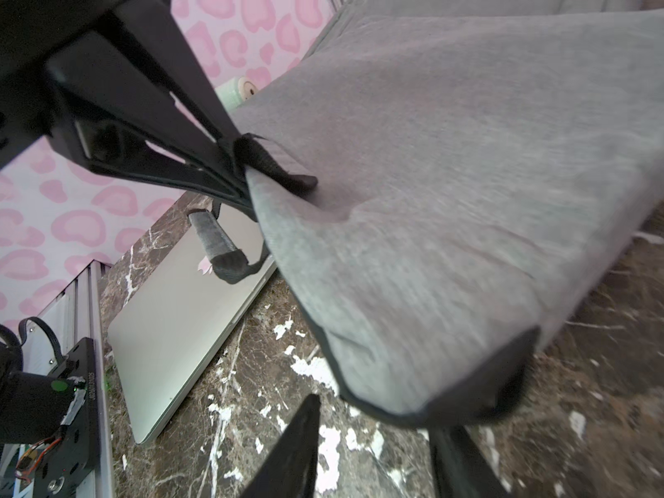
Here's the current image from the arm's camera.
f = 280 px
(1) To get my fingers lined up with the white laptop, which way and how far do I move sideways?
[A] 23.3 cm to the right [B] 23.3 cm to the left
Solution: B
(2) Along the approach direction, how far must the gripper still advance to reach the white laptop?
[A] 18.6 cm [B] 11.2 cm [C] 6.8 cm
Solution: A
